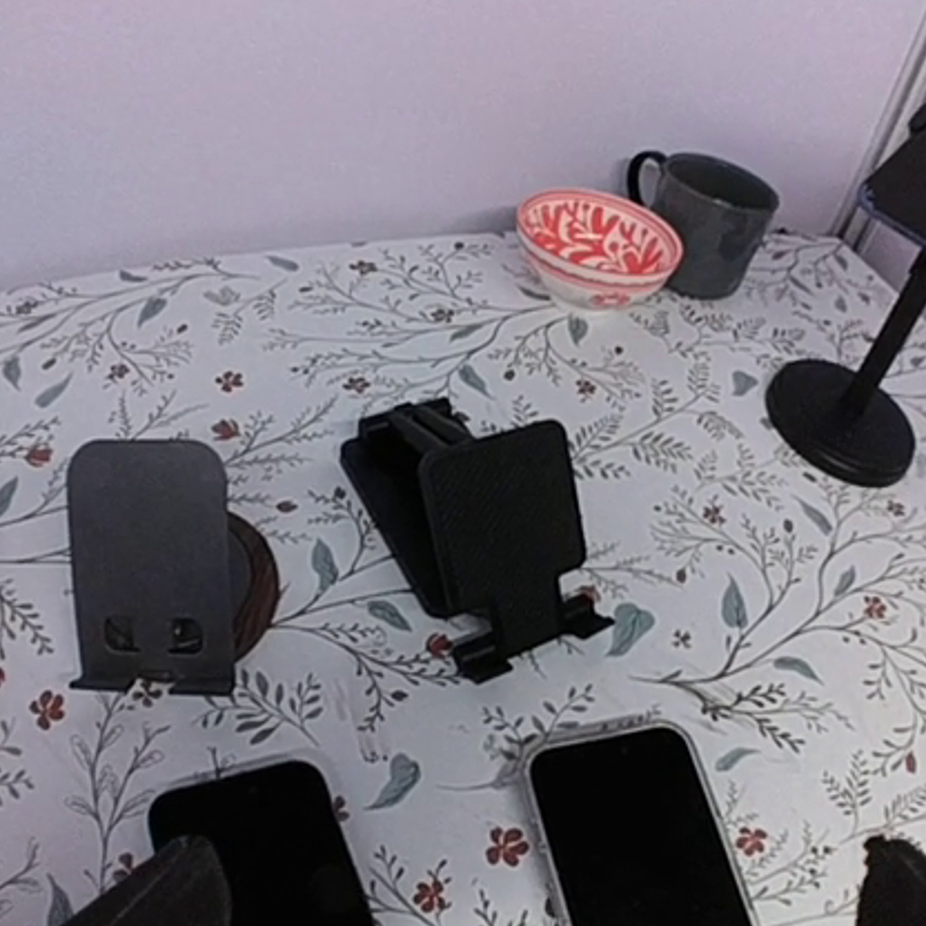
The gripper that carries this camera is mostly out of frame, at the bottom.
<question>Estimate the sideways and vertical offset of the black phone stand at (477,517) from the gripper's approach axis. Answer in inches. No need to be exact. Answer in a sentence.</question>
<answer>The in-plane displacement from the gripper axis to the black phone stand at (477,517) amounts to 1 in to the left and 2 in down.</answer>
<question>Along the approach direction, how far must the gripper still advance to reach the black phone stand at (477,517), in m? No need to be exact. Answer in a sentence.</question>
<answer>The approach-axis offset between the TCP and the black phone stand at (477,517) is 0.21 m.</answer>
